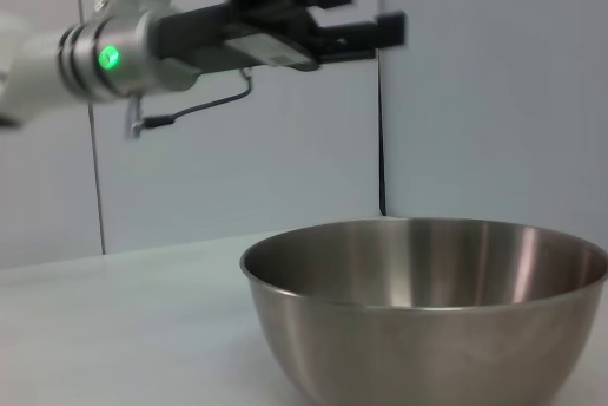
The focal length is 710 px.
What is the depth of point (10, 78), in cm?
54.6
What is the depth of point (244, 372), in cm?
49.8
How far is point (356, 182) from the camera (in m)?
1.002
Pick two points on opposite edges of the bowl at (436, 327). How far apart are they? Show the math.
Actual size ~ 18.0 cm
Edge pixels: (262, 327), (590, 327)
Apparent size = 590 - 262 = 328 px
